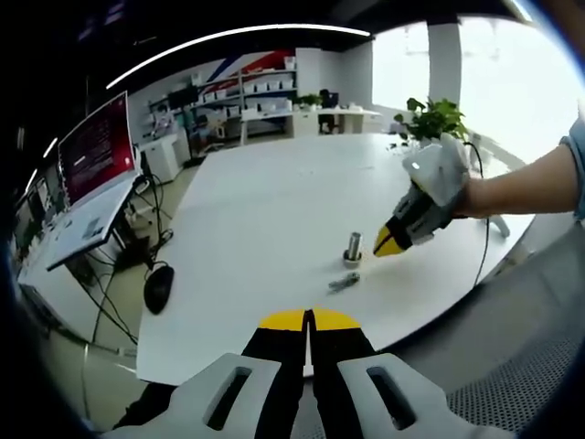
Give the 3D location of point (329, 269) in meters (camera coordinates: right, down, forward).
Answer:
(0.046, 0.086, 0.345)

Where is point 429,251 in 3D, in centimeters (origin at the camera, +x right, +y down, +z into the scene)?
(27.2, 6.3, 35.7)

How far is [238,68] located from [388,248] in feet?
20.080

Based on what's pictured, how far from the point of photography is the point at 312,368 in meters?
0.207

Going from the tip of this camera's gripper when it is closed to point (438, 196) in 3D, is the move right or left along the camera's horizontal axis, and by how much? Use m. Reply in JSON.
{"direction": "right", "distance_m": 0.154}

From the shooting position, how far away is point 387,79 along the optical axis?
2.872 meters

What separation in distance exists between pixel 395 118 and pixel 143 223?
8.893ft

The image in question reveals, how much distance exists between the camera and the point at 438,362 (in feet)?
0.591

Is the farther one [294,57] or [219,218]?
[294,57]

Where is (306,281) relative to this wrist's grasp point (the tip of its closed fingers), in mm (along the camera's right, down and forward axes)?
(7, 52, 203)

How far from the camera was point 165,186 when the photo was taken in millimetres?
2783

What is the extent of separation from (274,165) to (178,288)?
60.5cm

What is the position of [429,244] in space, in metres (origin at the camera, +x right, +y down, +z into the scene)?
(0.282, 0.051, 0.372)

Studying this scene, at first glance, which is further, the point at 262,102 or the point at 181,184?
the point at 262,102

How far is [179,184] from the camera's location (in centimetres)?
273.5

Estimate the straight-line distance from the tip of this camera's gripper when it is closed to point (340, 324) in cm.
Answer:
4.5

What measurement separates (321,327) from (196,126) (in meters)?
5.206

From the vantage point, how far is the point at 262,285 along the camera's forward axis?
322mm

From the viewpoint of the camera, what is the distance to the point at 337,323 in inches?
3.35

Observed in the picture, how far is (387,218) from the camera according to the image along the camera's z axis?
18.01 inches

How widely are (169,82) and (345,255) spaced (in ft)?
21.381

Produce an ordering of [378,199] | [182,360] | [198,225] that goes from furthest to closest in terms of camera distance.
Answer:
1. [378,199]
2. [198,225]
3. [182,360]

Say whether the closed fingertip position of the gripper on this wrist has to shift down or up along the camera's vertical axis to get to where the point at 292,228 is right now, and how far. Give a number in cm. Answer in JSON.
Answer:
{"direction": "up", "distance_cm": 3.7}

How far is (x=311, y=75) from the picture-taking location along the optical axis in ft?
13.952

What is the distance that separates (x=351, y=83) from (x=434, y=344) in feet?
18.410

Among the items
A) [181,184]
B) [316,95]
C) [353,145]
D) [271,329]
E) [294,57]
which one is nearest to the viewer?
[271,329]

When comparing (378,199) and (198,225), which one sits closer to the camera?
(198,225)
